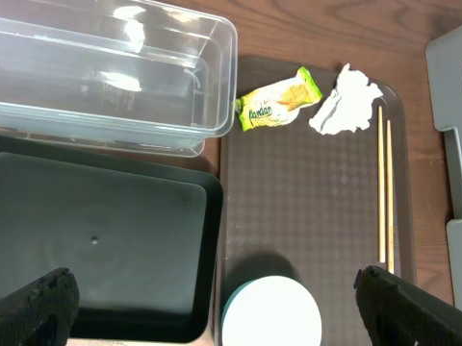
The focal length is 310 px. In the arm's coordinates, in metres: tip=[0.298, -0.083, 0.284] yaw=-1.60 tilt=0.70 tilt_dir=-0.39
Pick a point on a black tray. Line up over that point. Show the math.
Black tray: at (109, 216)
Where the gripper would land: (142, 246)
Offset right in the picture ≈ -0.039 m
Offset up in the picture ≈ 0.034 m
Picture right, in the arm's axes = (cos(yaw), sin(yaw)) = (cos(-1.60), sin(-1.60)) = (-0.029, -1.000)
Picture up, in the arm's axes = (-sin(yaw), cos(yaw)) = (1.000, -0.029)
Move = offset right × picture right + offset up × picture up = -0.039 × (-0.029, -1.000) + 0.034 × (1.000, -0.029) = (0.035, 0.038) m
Target = tip + move = (0.298, -0.083) + (0.035, 0.038) = (0.333, -0.045) m
Distance to move = √(0.035² + 0.038²) = 0.052 m
Lined up to begin with (within 0.02 m)? 0.052 ≥ 0.02, so no
